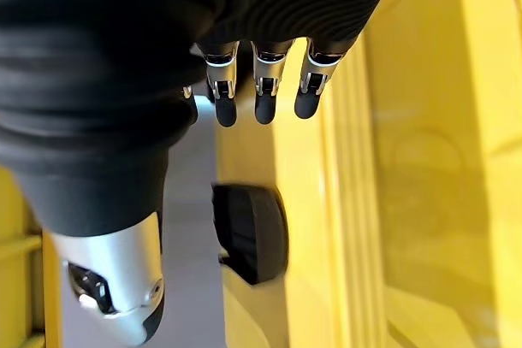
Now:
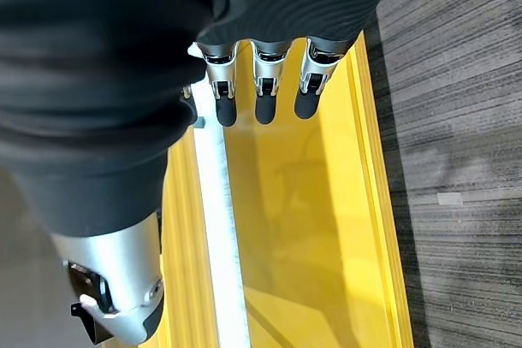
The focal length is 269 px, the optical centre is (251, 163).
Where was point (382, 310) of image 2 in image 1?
out of view
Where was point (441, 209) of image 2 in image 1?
out of view
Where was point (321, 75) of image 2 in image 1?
on the gripper
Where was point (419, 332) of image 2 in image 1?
out of view
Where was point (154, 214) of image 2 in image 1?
on the gripper
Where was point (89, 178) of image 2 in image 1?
on the gripper
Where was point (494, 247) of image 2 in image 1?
out of view
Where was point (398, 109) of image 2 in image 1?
out of view
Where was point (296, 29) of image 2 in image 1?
on the gripper
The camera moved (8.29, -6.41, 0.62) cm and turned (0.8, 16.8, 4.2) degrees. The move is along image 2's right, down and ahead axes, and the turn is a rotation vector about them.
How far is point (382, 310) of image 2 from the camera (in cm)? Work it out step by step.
Match in image 1: out of view, so can't triangulate
Depth by eye ≈ 34.5 cm
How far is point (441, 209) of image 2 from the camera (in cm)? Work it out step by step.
Match in image 1: out of view, so can't triangulate
Depth by eye ≈ 39.0 cm
